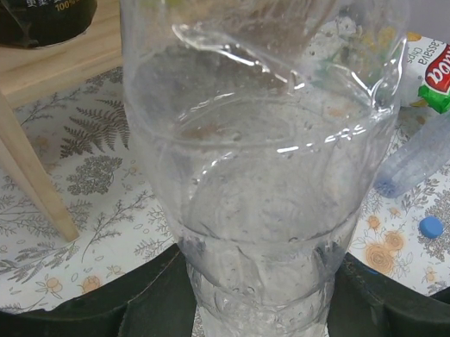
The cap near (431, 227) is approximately 3.3 cm in width.
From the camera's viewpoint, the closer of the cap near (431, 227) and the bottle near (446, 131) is the bottle.
